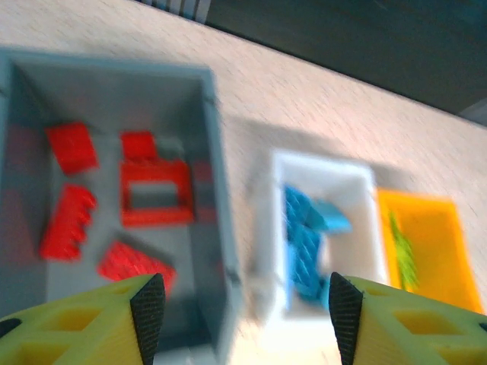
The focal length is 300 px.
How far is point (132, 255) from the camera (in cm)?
26.8
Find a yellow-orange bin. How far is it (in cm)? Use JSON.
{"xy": [428, 220], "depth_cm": 37.3}
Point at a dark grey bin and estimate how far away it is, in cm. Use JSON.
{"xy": [114, 95], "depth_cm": 25.0}
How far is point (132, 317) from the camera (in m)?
0.072
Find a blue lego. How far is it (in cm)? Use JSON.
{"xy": [323, 217], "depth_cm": 32.7}
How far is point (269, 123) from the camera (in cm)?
39.8
